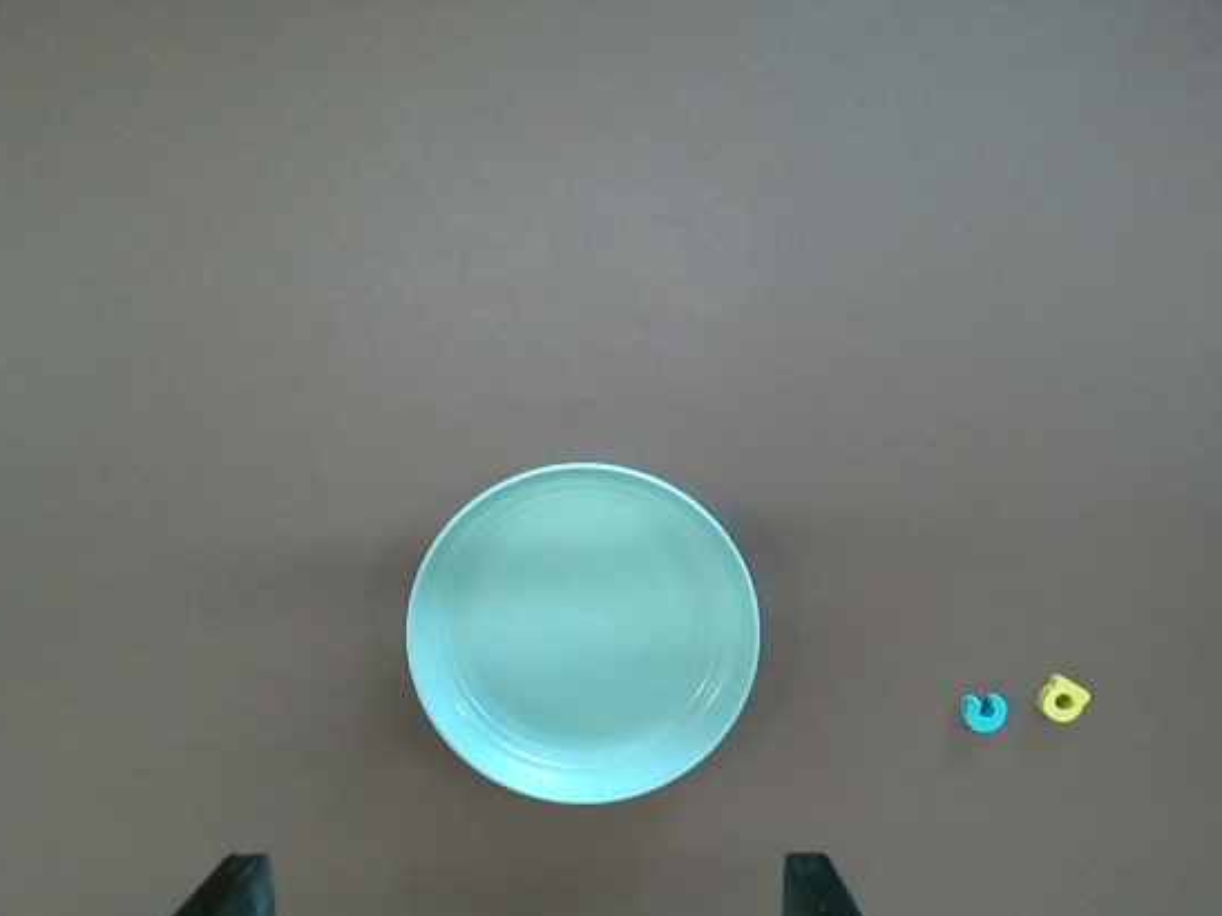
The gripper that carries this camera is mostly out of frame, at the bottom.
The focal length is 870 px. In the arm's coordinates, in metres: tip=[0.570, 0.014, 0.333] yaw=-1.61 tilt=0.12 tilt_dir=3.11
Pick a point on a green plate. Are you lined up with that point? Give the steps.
Green plate: at (584, 635)
Going straight down, the gripper lands at: (566, 529)
Gap right in the picture ≈ 0.009 m
Gap up in the picture ≈ -0.063 m
Picture right, in the arm's axes = (cos(yaw), sin(yaw)) = (cos(-1.61), sin(-1.61)) = (-0.039, -0.999)
Picture up, in the arm's axes = (-sin(yaw), cos(yaw)) = (0.999, -0.039)
Move = gap right × picture right + gap up × picture up = 0.009 × (-0.039, -0.999) + (-0.063) × (0.999, -0.039) = (-0.063, -0.007) m
New position = tip + move = (0.570, 0.014) + (-0.063, -0.007) = (0.507, 0.007) m
Length of the move = √((-0.063)² + (-0.007)²) = 0.063 m
Lined up (within 0.02 m)? 0.063 ≥ 0.02, so no
